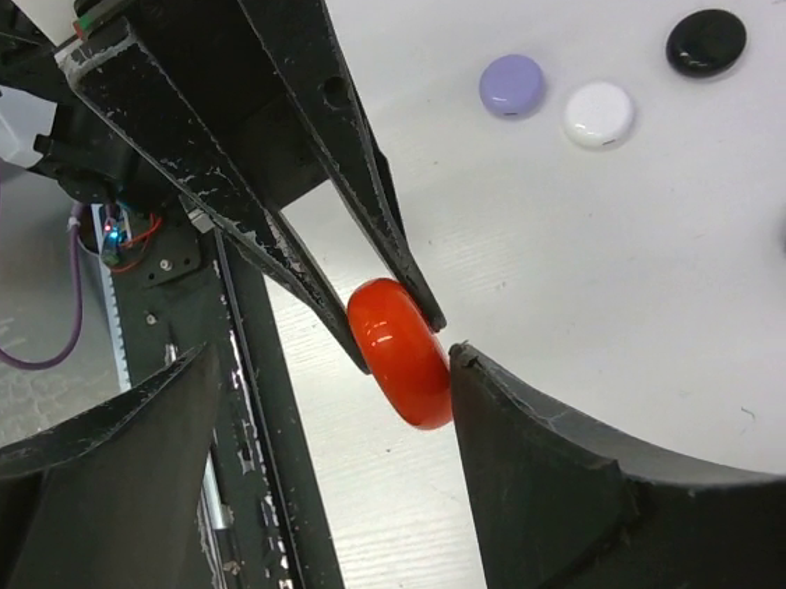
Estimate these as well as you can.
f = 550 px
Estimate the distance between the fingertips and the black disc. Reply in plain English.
Straight-line range from the fingertips to the black disc: 41 centimetres.
